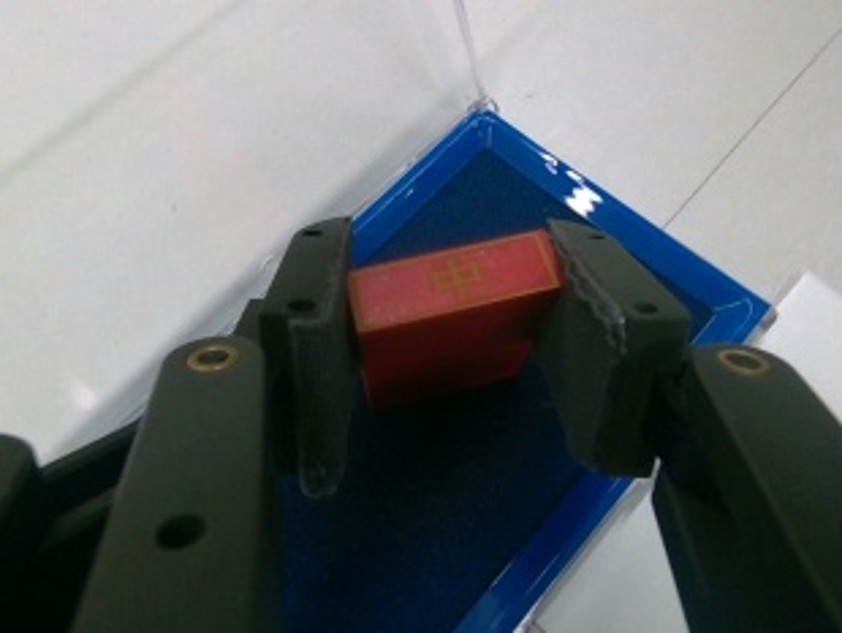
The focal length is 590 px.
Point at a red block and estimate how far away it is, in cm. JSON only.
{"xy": [454, 313], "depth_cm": 8.2}
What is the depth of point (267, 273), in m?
0.153
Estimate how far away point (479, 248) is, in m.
0.086
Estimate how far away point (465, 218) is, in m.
0.139
